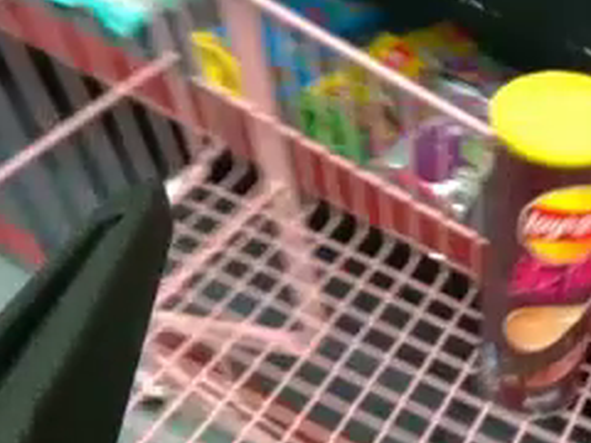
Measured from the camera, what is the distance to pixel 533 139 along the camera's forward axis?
0.360 metres

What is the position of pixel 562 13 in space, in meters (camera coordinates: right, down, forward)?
(0.291, -0.227, 0.848)

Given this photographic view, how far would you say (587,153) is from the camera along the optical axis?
0.350 m

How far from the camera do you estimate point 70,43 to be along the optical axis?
0.920 m

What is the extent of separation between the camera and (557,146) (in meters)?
0.354

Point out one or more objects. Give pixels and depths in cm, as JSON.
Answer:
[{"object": "chip can", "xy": [552, 235], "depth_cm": 38.3}]

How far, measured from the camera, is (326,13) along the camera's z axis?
3.045ft

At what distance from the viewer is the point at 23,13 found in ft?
3.063

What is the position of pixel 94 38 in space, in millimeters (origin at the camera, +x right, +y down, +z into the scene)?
(-206, -192, 901)

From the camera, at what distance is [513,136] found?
36.2 cm

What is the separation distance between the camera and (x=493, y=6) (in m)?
0.893
